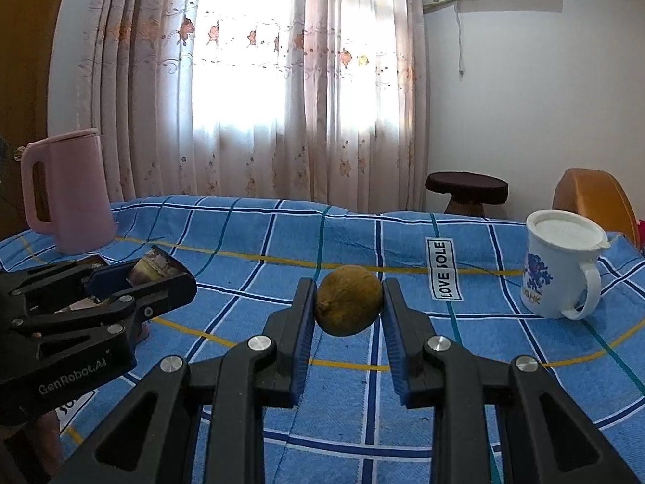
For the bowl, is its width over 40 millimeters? I can't tell, because I don't see any bowl.
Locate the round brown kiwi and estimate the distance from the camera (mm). (348,306), 102 millimeters
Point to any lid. (565,228)
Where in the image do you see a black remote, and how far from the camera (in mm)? I don't see a black remote.
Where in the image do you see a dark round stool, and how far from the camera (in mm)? (466,189), 1855 millimeters
